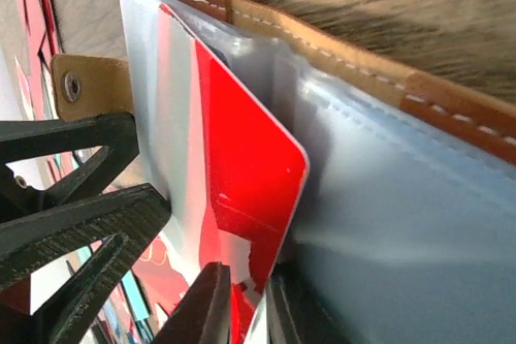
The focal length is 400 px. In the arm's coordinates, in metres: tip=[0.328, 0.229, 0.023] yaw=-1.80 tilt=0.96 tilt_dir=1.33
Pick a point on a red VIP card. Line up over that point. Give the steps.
Red VIP card: pixel (233, 166)
Where the gripper would land: (248, 285)
Offset right in the picture ~ -0.001 m
Offset up in the picture ~ 0.033 m
Picture right, in the arm's axes = (cos(yaw), sin(yaw)) = (cos(-1.80), sin(-1.80)) = (-0.227, -0.974)
Picture up, in the arm's axes = (-sin(yaw), cos(yaw)) = (0.974, -0.227)
Move = offset right * picture right + offset up * picture up = -0.001 * (-0.227, -0.974) + 0.033 * (0.974, -0.227) = (0.032, -0.007) m
Target = tip + move = (0.328, 0.229) + (0.032, -0.007) = (0.360, 0.222) m
Length of the move = sqrt(0.032**2 + (-0.007)**2) = 0.033 m
Lined up before the move (within 0.02 m)? 0.033 >= 0.02, so no
